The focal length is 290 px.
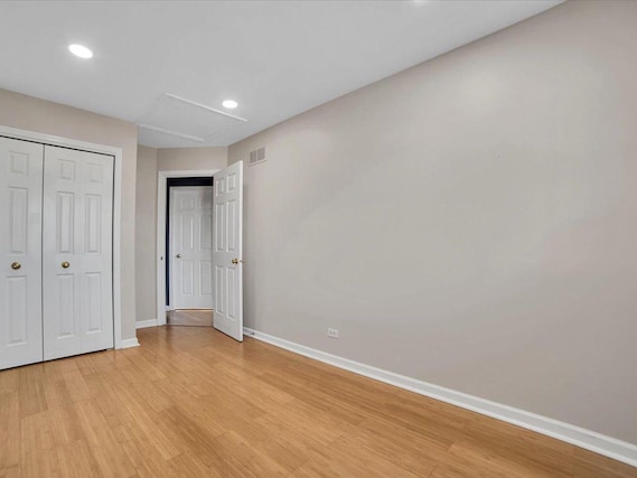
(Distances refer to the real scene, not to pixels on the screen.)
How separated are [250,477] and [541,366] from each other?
5.99 feet

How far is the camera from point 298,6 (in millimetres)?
1752

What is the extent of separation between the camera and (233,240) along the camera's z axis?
3.60 m

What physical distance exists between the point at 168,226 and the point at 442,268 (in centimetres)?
450

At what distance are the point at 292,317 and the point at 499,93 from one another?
2.74 m

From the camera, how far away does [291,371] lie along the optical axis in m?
2.72

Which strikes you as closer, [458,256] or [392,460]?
[392,460]

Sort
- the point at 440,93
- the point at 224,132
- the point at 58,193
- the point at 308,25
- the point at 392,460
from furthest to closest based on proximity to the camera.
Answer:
the point at 224,132
the point at 58,193
the point at 440,93
the point at 308,25
the point at 392,460

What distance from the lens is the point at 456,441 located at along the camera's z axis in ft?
5.77

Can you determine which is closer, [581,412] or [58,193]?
[581,412]

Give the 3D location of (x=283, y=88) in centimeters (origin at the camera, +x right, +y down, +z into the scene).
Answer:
(-34, -142, 270)

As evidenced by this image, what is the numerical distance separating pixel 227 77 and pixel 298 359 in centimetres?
279

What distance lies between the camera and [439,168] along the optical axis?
227cm

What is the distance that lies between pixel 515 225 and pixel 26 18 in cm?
344

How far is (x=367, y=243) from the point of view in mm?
2659

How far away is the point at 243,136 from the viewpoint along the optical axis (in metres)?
3.86

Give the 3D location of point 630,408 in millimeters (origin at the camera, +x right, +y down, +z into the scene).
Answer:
(1663, 904, 1622)

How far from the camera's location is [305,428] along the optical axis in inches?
72.4

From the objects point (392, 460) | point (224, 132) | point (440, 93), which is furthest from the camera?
point (224, 132)

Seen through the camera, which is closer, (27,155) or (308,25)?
(308,25)

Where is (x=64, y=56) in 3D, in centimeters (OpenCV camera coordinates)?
(-196, -141, 211)

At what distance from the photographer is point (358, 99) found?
2.74 m

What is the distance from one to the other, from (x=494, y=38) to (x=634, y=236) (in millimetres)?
1518
